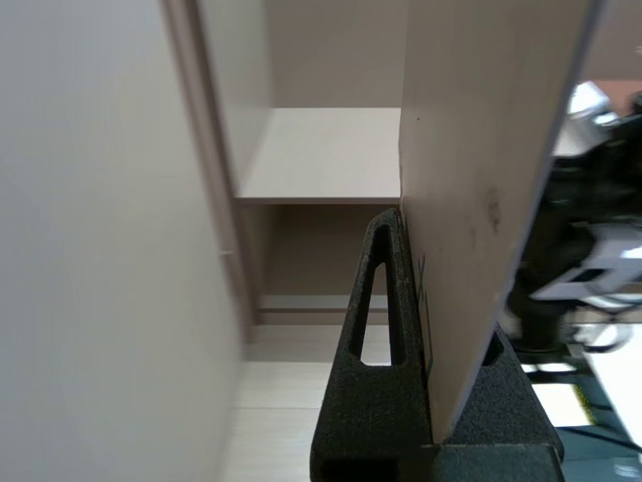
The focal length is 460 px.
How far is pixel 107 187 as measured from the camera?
547 mm

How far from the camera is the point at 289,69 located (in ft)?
4.115

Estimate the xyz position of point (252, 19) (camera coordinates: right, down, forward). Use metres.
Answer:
(-0.154, -0.504, 1.057)

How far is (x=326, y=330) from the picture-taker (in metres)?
1.274

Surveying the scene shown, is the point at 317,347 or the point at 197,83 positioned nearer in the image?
the point at 197,83

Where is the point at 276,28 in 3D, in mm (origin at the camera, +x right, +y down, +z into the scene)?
(-112, -546, 1190)

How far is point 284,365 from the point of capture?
1.193 metres

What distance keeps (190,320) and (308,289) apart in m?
0.600

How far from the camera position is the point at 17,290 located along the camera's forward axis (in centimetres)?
40.3

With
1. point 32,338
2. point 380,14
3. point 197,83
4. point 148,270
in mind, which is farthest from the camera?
point 380,14

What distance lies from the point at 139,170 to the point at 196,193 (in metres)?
0.208

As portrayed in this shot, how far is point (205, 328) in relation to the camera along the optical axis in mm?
844

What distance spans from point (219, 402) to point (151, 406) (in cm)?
29.3

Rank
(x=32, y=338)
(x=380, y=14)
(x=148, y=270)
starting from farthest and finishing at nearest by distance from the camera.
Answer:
(x=380, y=14) > (x=148, y=270) > (x=32, y=338)

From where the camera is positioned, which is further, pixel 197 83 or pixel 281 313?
pixel 281 313

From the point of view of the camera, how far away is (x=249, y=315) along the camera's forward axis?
3.701ft

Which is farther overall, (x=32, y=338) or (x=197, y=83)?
(x=197, y=83)

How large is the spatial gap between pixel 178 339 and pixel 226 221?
0.295m

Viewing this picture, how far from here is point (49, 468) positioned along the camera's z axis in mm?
418

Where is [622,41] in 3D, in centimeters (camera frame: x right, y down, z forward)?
(80.4, -53.3, 113.5)

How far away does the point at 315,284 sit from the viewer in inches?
53.20

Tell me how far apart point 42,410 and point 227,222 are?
1.858 feet

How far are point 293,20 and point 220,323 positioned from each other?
0.778 m
